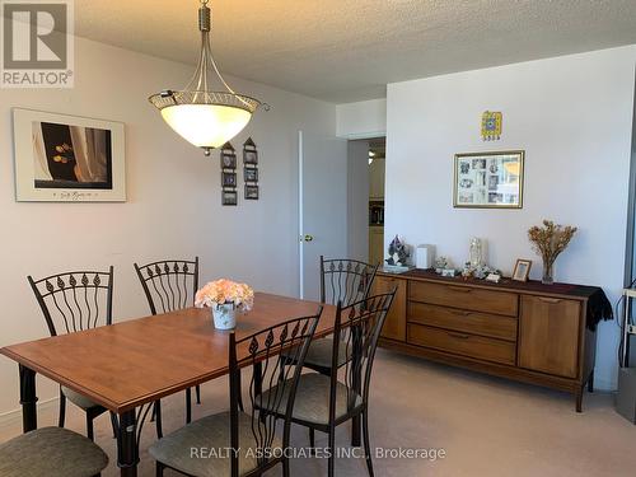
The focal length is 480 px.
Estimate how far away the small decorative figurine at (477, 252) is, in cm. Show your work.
Endpoints: (477, 237), (476, 268)
Physical size: about 24.4 cm
Size in pixels = sqrt((477 - 476)^2 + (268 - 237)^2) = 31 px
Distance from the camera = focal length * physical size / size in pixels = 480 * 24.4 / 31 = 377.8 cm
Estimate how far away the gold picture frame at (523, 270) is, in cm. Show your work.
Endpoints: (524, 258), (518, 281)
Physical size: about 17.2 cm
Size in pixels = sqrt((524 - 518)^2 + (281 - 258)^2) = 24 px
Distance from the camera = focal length * physical size / size in pixels = 480 * 17.2 / 24 = 344.0 cm
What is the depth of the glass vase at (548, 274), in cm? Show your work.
Endpoints: (548, 262), (547, 284)
Physical size: about 16.3 cm
Size in pixels = sqrt((548 - 547)^2 + (284 - 262)^2) = 22 px
Distance from the camera = focal length * physical size / size in pixels = 480 * 16.3 / 22 = 355.6 cm
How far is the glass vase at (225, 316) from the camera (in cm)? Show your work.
Endpoints: (224, 303), (224, 330)
Physical size: about 13.1 cm
Size in pixels = 330 - 303 = 27 px
Distance from the camera = focal length * physical size / size in pixels = 480 * 13.1 / 27 = 232.9 cm
